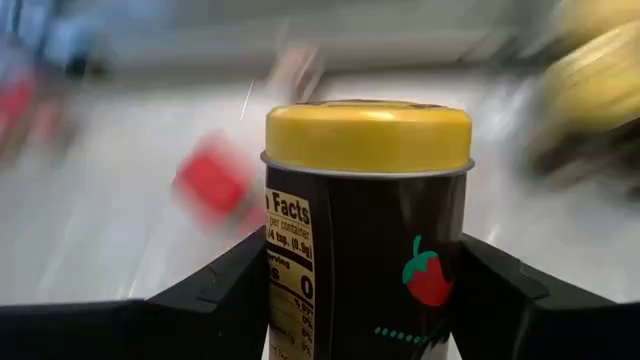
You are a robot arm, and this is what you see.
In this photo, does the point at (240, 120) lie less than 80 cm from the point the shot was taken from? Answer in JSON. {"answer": true}
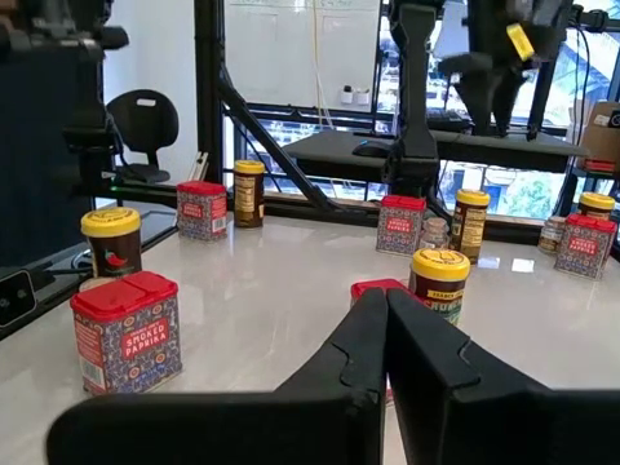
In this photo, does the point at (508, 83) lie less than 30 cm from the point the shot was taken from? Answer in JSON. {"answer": false}
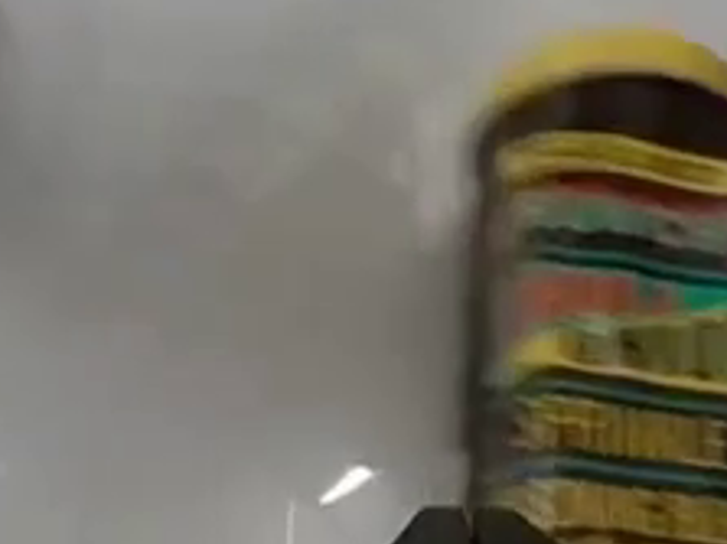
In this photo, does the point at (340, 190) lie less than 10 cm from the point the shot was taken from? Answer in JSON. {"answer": false}
